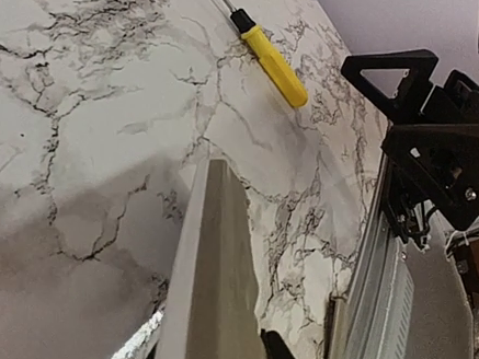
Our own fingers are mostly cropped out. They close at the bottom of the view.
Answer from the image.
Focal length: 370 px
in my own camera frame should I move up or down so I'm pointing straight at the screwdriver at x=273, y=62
Up.
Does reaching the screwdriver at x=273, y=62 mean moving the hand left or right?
Right.
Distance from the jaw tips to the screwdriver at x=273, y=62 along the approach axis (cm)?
24.3 centimeters.
